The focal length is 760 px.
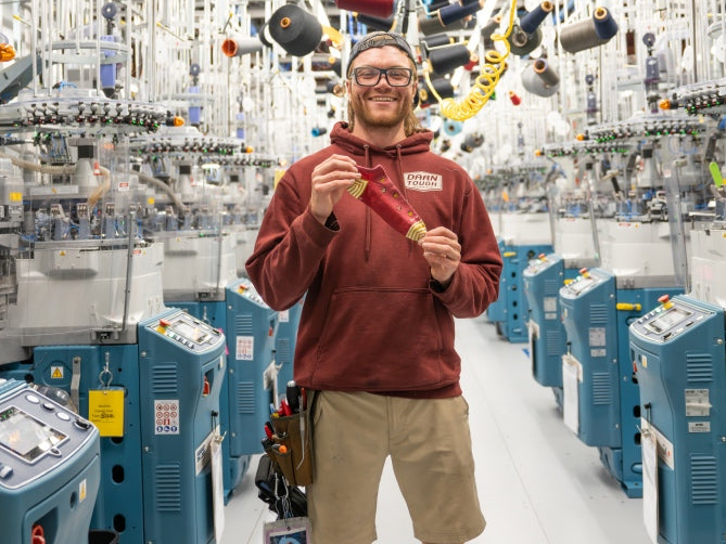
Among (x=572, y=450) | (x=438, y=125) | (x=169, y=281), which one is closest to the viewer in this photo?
(x=169, y=281)

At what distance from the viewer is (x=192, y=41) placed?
5.22 m

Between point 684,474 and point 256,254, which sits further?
point 684,474

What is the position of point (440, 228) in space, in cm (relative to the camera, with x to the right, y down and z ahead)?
(19, -11, 187)

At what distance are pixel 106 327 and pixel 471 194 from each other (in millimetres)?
1715

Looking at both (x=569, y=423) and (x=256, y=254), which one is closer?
(x=256, y=254)

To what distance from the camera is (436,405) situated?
212 centimetres

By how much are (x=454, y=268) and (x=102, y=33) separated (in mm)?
3183

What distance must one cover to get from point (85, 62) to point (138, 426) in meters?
1.67

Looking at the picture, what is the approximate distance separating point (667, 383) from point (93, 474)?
2.25 meters

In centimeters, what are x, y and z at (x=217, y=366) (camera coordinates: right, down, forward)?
(-67, 44, 350)

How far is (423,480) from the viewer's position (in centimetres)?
210

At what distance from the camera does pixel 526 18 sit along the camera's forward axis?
189 inches

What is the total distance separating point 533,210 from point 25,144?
21.5 feet

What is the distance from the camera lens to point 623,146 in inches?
201

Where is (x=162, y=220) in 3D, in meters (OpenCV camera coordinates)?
(-1.21, -0.31, 4.60)

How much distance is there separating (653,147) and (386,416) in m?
3.33

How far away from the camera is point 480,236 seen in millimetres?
2217

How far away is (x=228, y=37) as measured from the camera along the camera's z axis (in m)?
5.27

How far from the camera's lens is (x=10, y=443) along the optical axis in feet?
5.94

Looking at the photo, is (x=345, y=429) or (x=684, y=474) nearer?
(x=345, y=429)

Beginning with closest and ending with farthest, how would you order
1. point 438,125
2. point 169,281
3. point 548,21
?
1. point 169,281
2. point 548,21
3. point 438,125

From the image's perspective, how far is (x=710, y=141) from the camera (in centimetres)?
400
